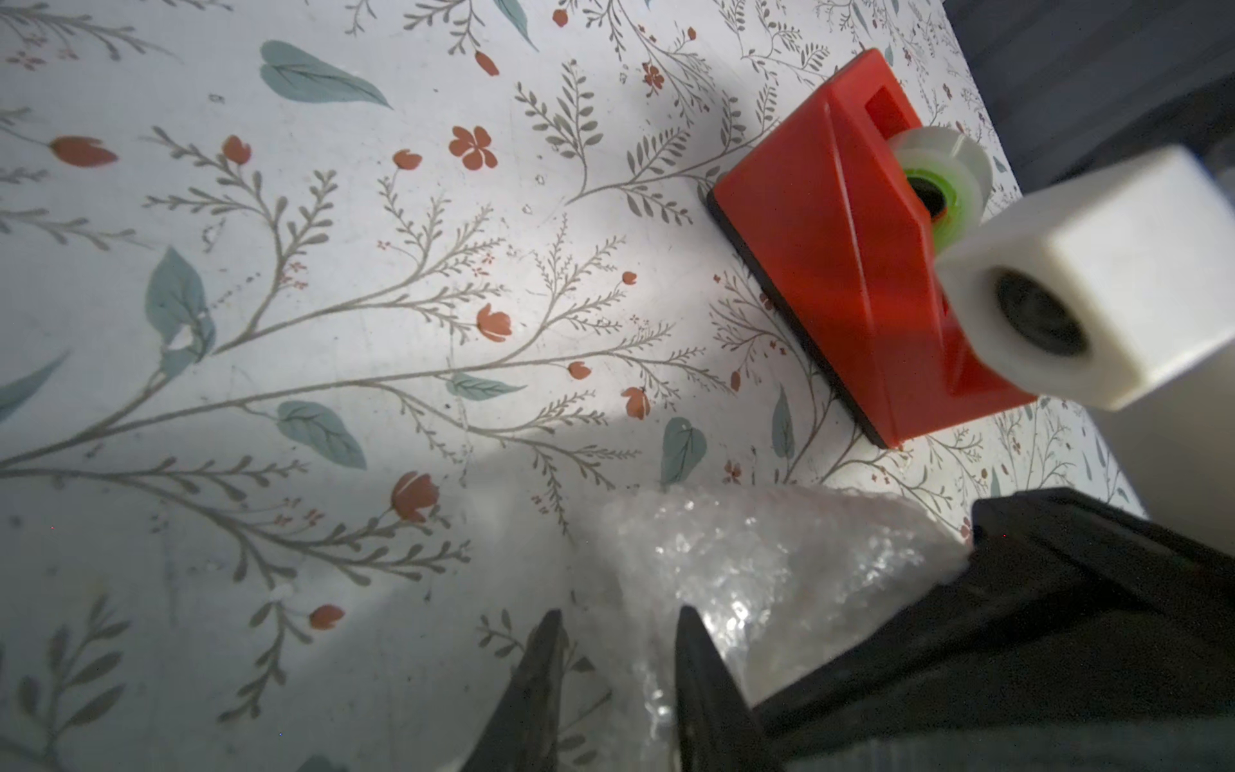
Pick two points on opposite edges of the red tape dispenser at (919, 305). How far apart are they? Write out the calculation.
Real span ≈ 14.4 cm
Edge pixels: (786, 119), (995, 412)
Span in pixels = √((995 - 786)² + (412 - 119)²) = 360 px
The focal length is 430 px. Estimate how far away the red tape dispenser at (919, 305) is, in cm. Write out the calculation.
Depth = focal length × real span / span in pixels = 430 × 14.4 / 360 = 17.2 cm
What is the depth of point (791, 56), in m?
0.284
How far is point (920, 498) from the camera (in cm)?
23.4
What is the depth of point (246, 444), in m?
0.101
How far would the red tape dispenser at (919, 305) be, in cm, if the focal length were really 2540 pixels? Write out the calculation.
Depth = focal length × real span / span in pixels = 2540 × 14.4 / 360 = 101.6 cm
